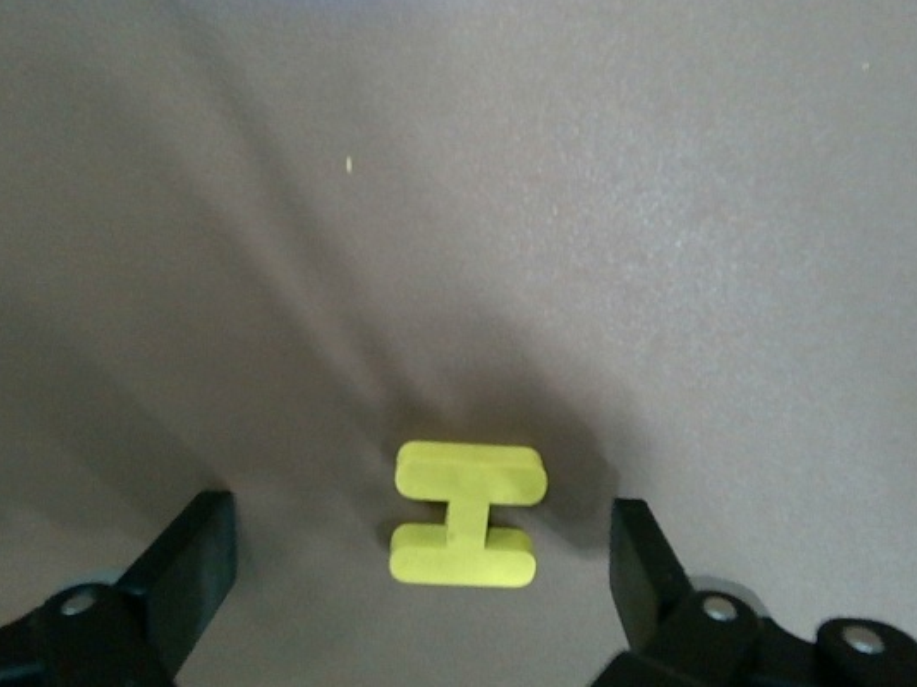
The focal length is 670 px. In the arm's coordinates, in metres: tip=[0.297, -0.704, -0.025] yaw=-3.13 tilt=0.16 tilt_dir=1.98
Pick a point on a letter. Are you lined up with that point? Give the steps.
Letter: pixel (466, 512)
Spot straight below the gripper: (425, 533)
Offset right in the picture ≈ 0.009 m
Offset up in the picture ≈ 0.020 m
Picture right, in the arm's axes = (cos(yaw), sin(yaw)) = (cos(-3.13), sin(-3.13)) = (-1.000, -0.012)
Picture up, in the arm's axes = (-sin(yaw), cos(yaw)) = (0.012, -1.000)
Move = offset right × picture right + offset up × picture up = 0.009 × (-1.000, -0.012) + 0.020 × (0.012, -1.000) = (-0.009, -0.020) m
Target = tip + move = (0.297, -0.704) + (-0.009, -0.020) = (0.288, -0.724) m
Distance to move = √((-0.009)² + (-0.020)²) = 0.022 m
Lined up (within 0.02 m)? 0.022 ≥ 0.02, so no
